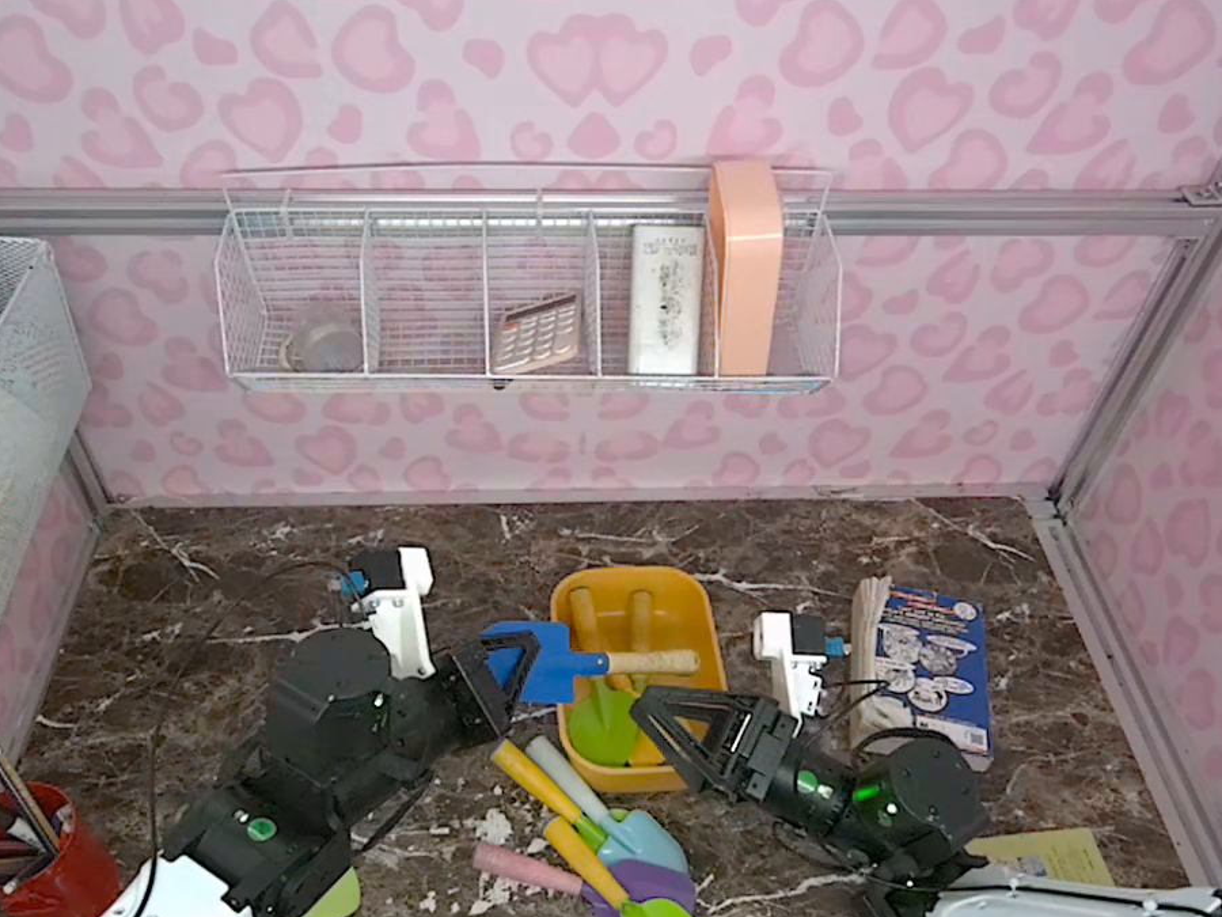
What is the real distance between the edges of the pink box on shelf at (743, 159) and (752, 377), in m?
0.18
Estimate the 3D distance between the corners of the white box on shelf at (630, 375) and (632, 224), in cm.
13.8
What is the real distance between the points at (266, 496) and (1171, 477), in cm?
103.0
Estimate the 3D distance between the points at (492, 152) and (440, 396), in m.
0.29
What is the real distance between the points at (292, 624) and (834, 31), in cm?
77.9
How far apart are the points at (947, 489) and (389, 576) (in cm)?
86.0
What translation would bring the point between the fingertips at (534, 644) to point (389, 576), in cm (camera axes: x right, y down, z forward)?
-9.7, -4.9, -6.2
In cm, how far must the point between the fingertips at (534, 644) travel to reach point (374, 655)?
19.0
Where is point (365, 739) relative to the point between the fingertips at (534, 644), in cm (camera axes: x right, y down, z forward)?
-9.5, 4.4, -16.6
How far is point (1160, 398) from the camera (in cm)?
111.3
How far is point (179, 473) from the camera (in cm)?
125.0
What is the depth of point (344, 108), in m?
0.92
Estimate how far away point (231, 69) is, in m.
0.90
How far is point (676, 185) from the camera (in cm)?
95.8
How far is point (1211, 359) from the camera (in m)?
1.03
